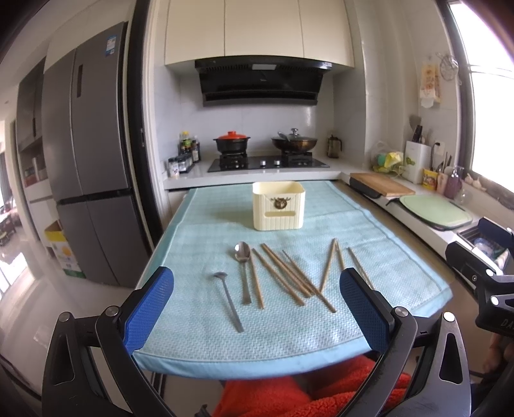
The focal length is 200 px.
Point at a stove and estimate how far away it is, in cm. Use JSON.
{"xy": [289, 159], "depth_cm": 126.1}
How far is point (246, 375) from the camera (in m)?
0.244
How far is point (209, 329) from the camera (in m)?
0.312
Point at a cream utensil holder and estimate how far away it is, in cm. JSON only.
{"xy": [279, 201], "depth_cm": 58.6}
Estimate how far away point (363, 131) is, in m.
1.083
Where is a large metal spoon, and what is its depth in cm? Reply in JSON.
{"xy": [222, 275], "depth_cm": 45.1}
